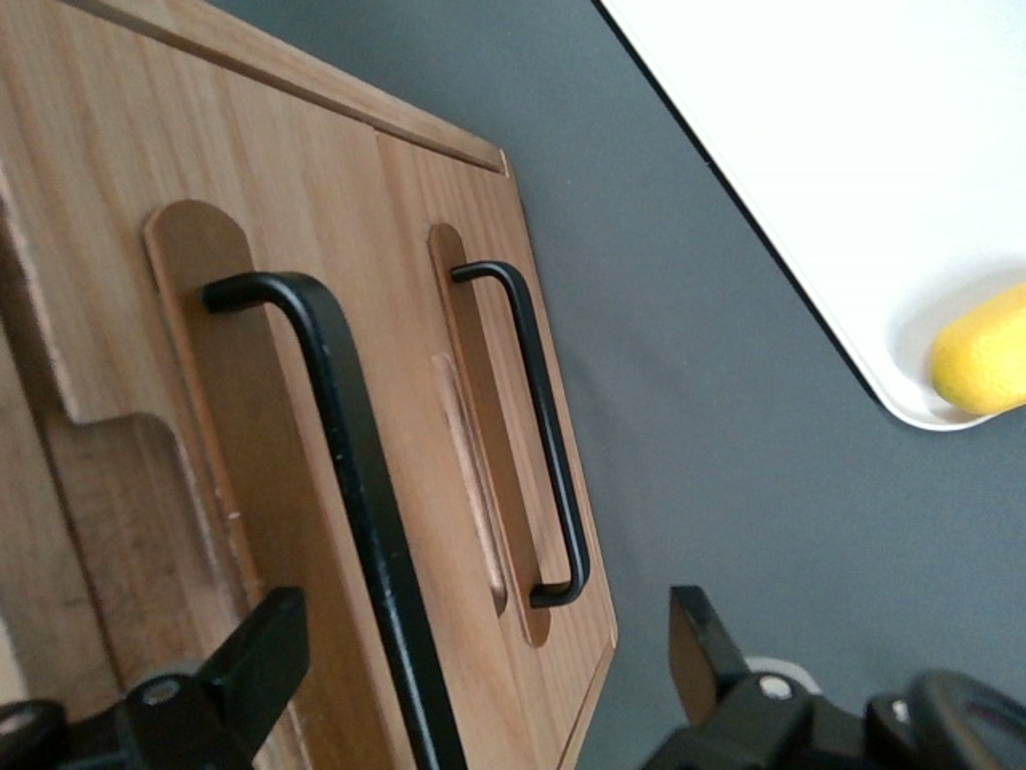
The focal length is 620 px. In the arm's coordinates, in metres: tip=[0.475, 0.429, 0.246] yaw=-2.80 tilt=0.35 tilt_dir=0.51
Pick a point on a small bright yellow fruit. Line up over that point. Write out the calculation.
Small bright yellow fruit: pixel (978, 356)
Spot straight below the gripper: (647, 393)
Error right in the image: about 0.165 m
Error up in the image: about 0.036 m
Image right, in the arm's axes = (cos(yaw), sin(yaw)) = (cos(-2.80), sin(-2.80)) = (-0.942, -0.335)
Image up, in the arm's axes = (-sin(yaw), cos(yaw)) = (0.335, -0.942)
Move = error right * image right + error up * image up = 0.165 * (-0.942, -0.335) + 0.036 * (0.335, -0.942) = (-0.143, -0.089) m
New position = tip + move = (0.475, 0.429) + (-0.143, -0.089) = (0.332, 0.340) m
Distance to move = sqrt((-0.143)^2 + (-0.089)^2) = 0.168 m
Already lined up (within 0.02 m)? 0.168 >= 0.02, so no
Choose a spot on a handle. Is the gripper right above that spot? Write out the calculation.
Handle: pixel (550, 594)
Spot straight below the gripper: (647, 393)
Error right in the image: about -0.025 m
Error up in the image: about -0.075 m
Image right, in the arm's axes = (cos(yaw), sin(yaw)) = (cos(-2.80), sin(-2.80)) = (-0.942, -0.335)
Image up, in the arm's axes = (-sin(yaw), cos(yaw)) = (0.335, -0.942)
Move = error right * image right + error up * image up = -0.025 * (-0.942, -0.335) + (-0.075) * (0.335, -0.942) = (-0.002, 0.079) m
New position = tip + move = (0.475, 0.429) + (-0.002, 0.079) = (0.473, 0.508) m
Distance to move = sqrt((-0.002)^2 + 0.079^2) = 0.079 m
Lined up (within 0.02 m)? 0.079 >= 0.02, so no
